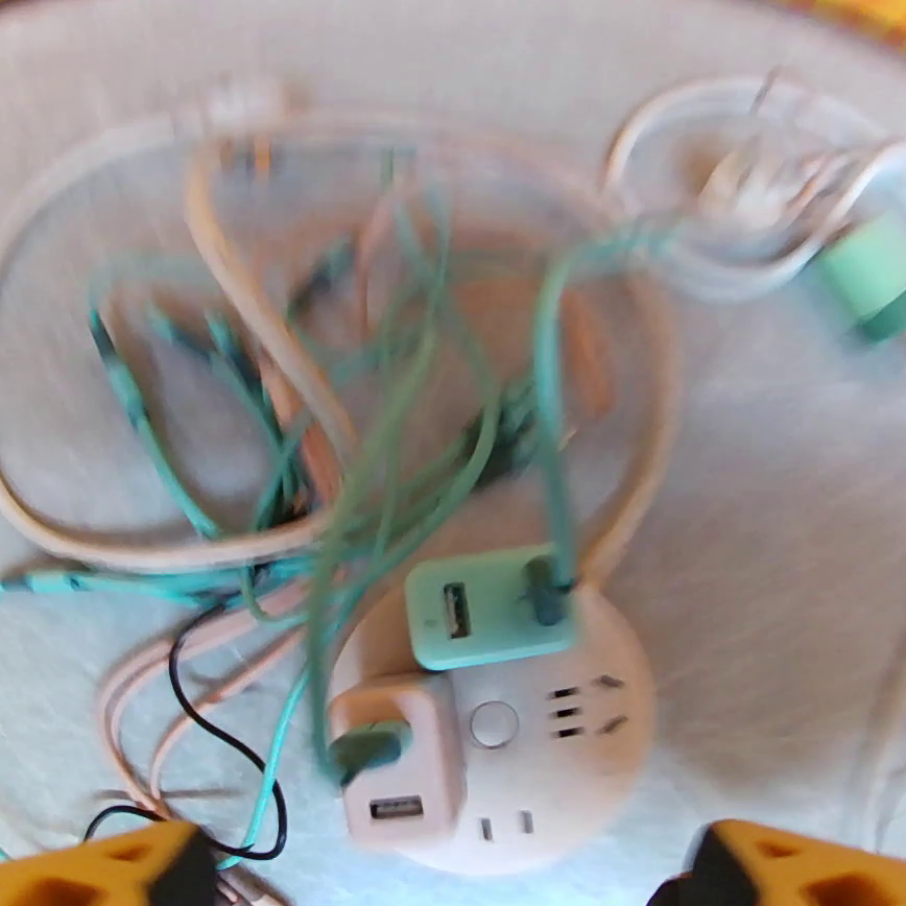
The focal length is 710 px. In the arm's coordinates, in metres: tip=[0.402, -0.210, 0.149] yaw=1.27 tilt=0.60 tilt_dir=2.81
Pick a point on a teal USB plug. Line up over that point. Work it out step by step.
Teal USB plug: at (473, 612)
Where the gripper would land: (390, 746)
Offset right in the picture: about 0.019 m
Offset up in the picture: about 0.030 m
Picture right, in the arm's axes = (cos(yaw), sin(yaw)) = (cos(1.27), sin(1.27)) = (0.296, 0.955)
Picture up, in the arm's axes = (-sin(yaw), cos(yaw)) = (-0.955, 0.296)
Move = offset right * picture right + offset up * picture up = 0.019 * (0.296, 0.955) + 0.030 * (-0.955, 0.296) = (-0.023, 0.027) m
Goal = tip + move = (0.402, -0.210) + (-0.023, 0.027) = (0.379, -0.183) m
Length of the move = sqrt((-0.023)^2 + 0.027^2) = 0.035 m
Already lined up (within 0.02 m)? 0.035 >= 0.02, so no
